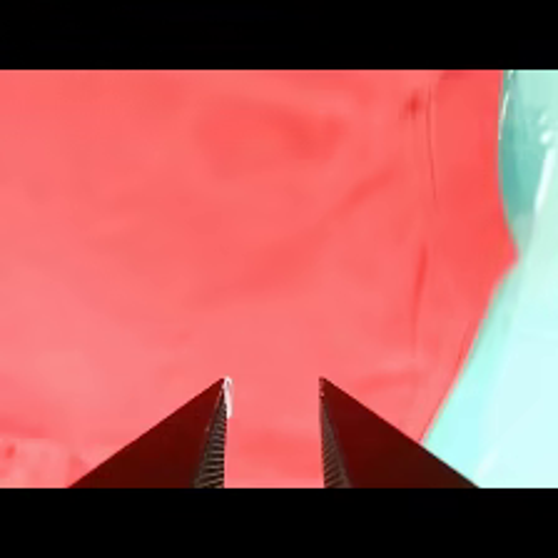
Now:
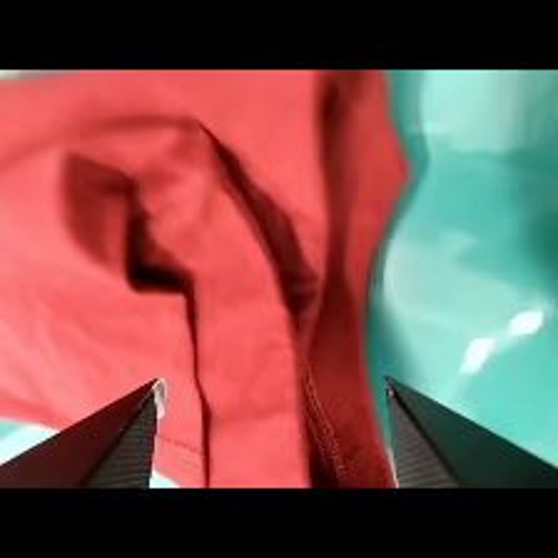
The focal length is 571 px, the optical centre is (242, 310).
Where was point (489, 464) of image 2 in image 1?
on the gripper
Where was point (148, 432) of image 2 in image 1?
on the gripper
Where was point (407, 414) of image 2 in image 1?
on the gripper
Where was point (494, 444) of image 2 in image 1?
on the gripper
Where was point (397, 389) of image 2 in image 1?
on the gripper
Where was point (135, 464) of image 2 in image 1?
on the gripper
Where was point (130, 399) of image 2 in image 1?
on the gripper
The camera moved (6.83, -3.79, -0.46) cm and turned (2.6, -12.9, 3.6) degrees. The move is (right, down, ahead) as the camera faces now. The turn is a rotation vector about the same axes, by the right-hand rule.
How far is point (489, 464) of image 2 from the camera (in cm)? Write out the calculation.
Same point in image 1: it moves with the camera, so can't triangulate
Depth ~ 11.1 cm
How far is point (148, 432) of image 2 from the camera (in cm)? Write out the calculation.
Same point in image 1: it moves with the camera, so can't triangulate
Depth ~ 15.2 cm
